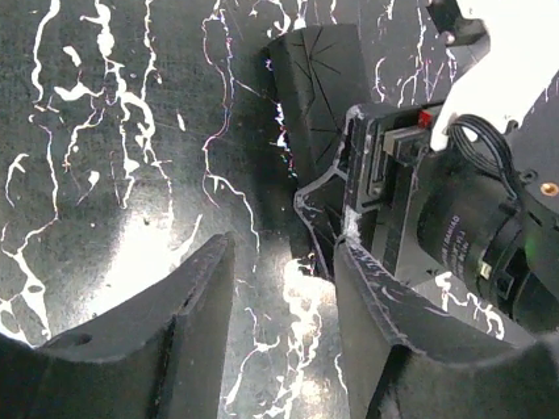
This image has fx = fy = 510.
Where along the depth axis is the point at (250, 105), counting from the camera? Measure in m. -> 0.325 m
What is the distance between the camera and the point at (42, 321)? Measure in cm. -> 27.5 cm
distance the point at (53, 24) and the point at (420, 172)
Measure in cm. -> 20.8 cm
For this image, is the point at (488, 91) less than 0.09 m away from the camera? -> no
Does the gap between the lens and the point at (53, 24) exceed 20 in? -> no
